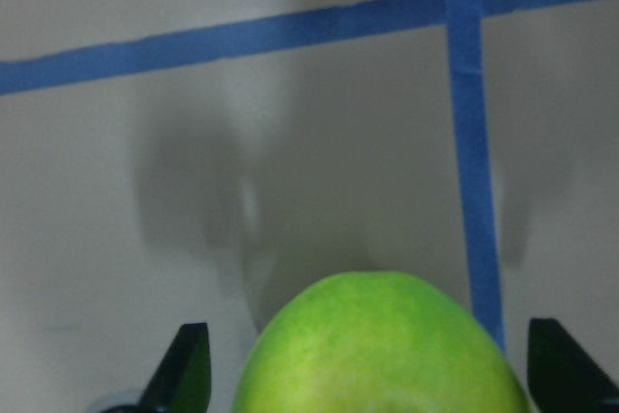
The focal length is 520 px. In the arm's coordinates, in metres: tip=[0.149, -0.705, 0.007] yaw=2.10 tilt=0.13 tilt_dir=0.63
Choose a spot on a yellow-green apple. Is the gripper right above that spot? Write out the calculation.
Yellow-green apple: at (379, 352)
Spot straight below the gripper: (360, 299)
Offset right in the picture ≈ 0.001 m
Offset up in the picture ≈ 0.013 m, after correcting for the viewing angle (in raw pixels, the point is below the landing spot)
Picture right, in the arm's axes = (cos(yaw), sin(yaw)) = (cos(2.10), sin(2.10)) = (-0.505, 0.863)
Picture up, in the arm's axes = (-sin(yaw), cos(yaw)) = (-0.863, -0.505)
Move = offset right × picture right + offset up × picture up = 0.001 × (-0.505, 0.863) + 0.013 × (-0.863, -0.505) = (-0.012, -0.006) m
New position = tip + move = (0.149, -0.705) + (-0.012, -0.006) = (0.137, -0.711) m
Length of the move = √((-0.012)² + (-0.006)²) = 0.013 m
Lined up (within 0.02 m)? 0.013 < 0.02, so yes
